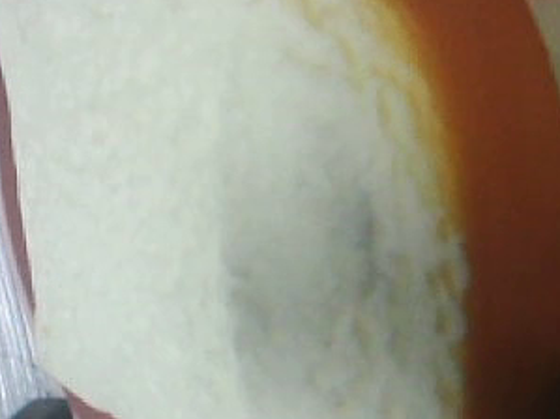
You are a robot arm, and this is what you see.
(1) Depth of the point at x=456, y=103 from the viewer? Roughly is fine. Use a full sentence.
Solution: From where the picture was taken, the point at x=456, y=103 is about 10 cm away.
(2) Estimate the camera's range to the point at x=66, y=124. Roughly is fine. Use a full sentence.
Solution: The distance from the camera to the point at x=66, y=124 is 16 cm.
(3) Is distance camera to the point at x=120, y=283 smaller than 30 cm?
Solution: yes
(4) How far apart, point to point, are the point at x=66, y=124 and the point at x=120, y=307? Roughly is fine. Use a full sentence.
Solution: The point at x=120, y=307 lies at a distance from the point at x=66, y=124 of about 3 cm.
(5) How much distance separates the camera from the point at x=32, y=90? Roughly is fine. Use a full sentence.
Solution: The range from the camera to the point at x=32, y=90 is 17 cm.
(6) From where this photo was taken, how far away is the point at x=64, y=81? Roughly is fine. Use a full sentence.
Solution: The distance from the camera to the point at x=64, y=81 is 16 cm.
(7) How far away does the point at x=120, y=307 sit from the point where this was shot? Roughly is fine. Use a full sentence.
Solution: The image puts the point at x=120, y=307 at a depth of 16 cm.
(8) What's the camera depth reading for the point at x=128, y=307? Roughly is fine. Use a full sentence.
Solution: The image puts the point at x=128, y=307 at a depth of 15 cm.
